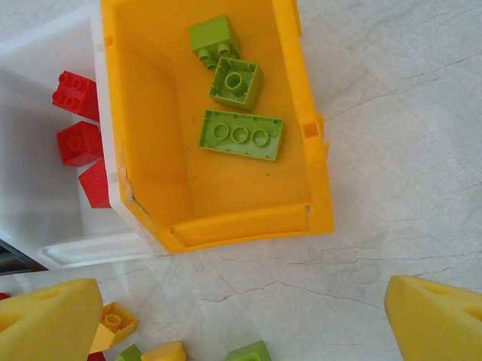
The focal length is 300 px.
[request] To close the gap between the yellow lego at x=117, y=325 and the large green lego at x=215, y=40 by moving only the yellow lego at x=117, y=325, which way should the arm slide it in the image, left or right? Format: JSON
[reply] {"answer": "right"}
[request] From the camera's perspective, should a hand pushing the yellow lego at x=117, y=325 sideways toward the gripper start on its right or left side? Format: JSON
[reply] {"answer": "left"}
